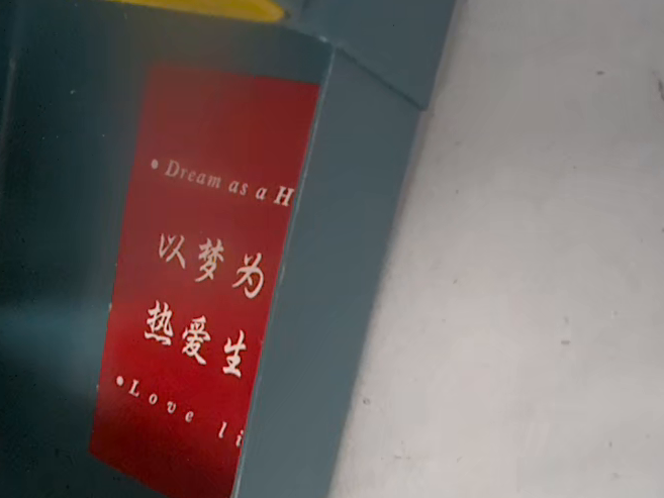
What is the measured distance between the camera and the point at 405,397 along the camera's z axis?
0.20 m

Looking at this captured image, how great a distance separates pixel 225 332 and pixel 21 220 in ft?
0.37

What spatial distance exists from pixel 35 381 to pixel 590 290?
21.5 centimetres

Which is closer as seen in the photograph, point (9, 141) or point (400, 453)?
point (400, 453)

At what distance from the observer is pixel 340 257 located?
0.17 metres

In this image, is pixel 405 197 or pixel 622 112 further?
pixel 405 197

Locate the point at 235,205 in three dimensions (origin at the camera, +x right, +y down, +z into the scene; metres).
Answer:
(-0.034, -0.013, 0.232)

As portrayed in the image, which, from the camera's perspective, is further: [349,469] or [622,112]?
[349,469]

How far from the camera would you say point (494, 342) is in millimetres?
194

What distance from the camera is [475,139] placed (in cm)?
20.1

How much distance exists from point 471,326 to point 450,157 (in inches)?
1.82

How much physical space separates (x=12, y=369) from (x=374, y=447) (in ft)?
0.55

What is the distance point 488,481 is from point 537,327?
0.139 ft

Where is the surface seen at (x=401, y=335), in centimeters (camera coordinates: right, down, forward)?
(2.0, 2.5, 20.6)

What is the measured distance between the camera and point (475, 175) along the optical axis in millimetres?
200

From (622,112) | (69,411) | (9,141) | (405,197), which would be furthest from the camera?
(9,141)

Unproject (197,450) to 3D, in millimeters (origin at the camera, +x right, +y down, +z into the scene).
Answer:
(-48, 67, 233)

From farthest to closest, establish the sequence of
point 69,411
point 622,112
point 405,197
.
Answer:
1. point 69,411
2. point 405,197
3. point 622,112

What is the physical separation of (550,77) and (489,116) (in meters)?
0.02

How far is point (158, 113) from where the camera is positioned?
25.0 centimetres

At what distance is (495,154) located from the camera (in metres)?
0.20

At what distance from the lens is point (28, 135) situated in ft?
0.92

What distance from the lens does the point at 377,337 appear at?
20.9 cm
